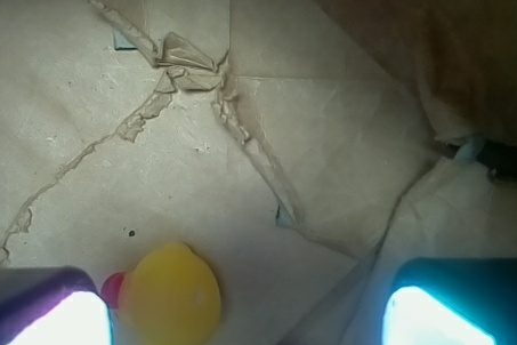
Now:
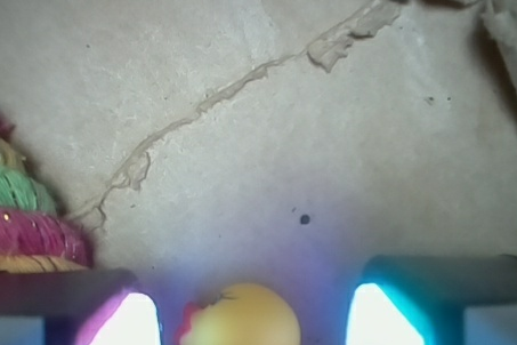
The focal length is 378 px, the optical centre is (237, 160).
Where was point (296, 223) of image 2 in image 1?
[127, 236]
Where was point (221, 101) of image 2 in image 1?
[70, 170]
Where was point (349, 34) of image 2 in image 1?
[141, 118]
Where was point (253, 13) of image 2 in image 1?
[80, 112]
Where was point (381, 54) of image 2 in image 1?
[163, 126]
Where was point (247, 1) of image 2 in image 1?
[75, 105]
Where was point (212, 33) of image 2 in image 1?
[57, 129]
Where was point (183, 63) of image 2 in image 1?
[41, 150]
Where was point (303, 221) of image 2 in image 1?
[130, 234]
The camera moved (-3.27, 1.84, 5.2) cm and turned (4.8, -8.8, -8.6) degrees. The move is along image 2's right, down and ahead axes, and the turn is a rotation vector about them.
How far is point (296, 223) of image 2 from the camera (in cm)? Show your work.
In image 1: (127, 236)
Lens distortion: small
With the camera's turn undone = (127, 236) rotated by (-4.8, 8.8, 8.6) degrees = (174, 253)
Shift in x = 174 - 296 = -122 px
Pixels from centre = 174 - 237 = -63 px
Depth = (focal length · move right - pixels from centre · move ahead) / shift = (378 · (-3.27) - (-63) · 5.2) / (-122) = (-1236.06 - (-327.6)) / (-122) = -908.46 / (-122) = 7.4 cm
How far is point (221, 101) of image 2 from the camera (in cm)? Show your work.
In image 1: (70, 170)
Lens distortion: small
With the camera's turn undone = (70, 170) rotated by (-4.8, 8.8, 8.6) degrees = (133, 181)
Shift in x = 133 - 221 = -88 px
Pixels from centre = 133 - 237 = -104 px
Depth = (focal length · move right - pixels from centre · move ahead) / shift = (378 · (-3.27) - (-104) · 5.2) / (-88) = (-1236.06 - (-540.8)) / (-88) = -695.26 / (-88) = 7.9 cm
